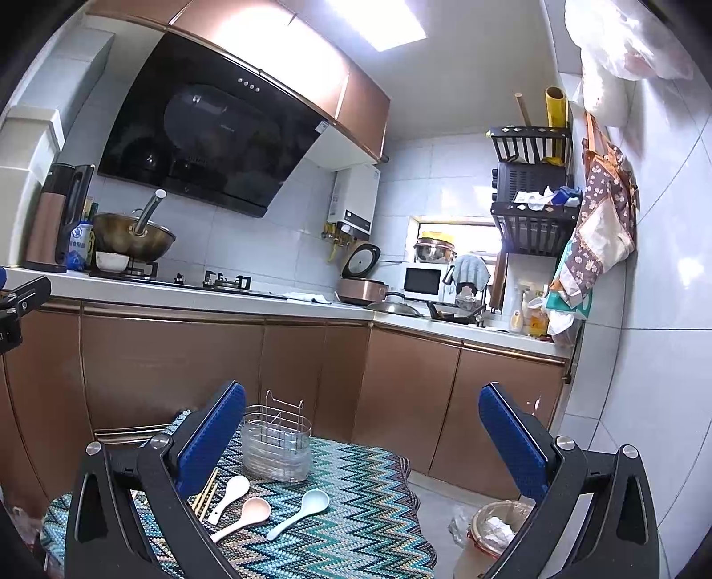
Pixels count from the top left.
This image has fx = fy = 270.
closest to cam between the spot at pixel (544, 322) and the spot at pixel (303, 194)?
The spot at pixel (544, 322)
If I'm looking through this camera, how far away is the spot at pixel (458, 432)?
Approx. 1.02 m
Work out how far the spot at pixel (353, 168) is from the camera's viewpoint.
Approx. 1.66 m
